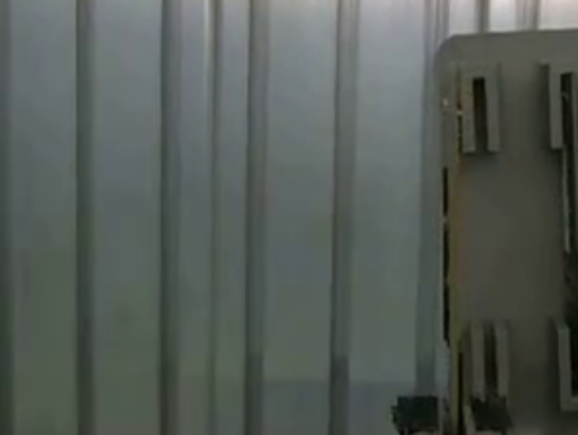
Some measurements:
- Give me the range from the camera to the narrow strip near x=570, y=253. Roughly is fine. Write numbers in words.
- three hundred fifty-one millimetres
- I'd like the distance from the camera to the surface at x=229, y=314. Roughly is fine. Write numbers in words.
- four hundred three millimetres
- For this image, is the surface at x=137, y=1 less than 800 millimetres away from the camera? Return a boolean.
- true
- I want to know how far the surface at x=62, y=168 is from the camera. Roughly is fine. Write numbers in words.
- four hundred ten millimetres
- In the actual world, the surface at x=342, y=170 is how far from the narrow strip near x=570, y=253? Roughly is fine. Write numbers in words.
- one hundred seven millimetres
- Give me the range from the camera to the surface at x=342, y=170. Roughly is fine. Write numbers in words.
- three hundred eighty-five millimetres
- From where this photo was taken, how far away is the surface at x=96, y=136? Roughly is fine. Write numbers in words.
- four hundred five millimetres
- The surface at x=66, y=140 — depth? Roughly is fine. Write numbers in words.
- four hundred eight millimetres
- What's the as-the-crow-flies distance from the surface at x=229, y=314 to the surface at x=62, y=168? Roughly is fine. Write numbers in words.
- one hundred two millimetres
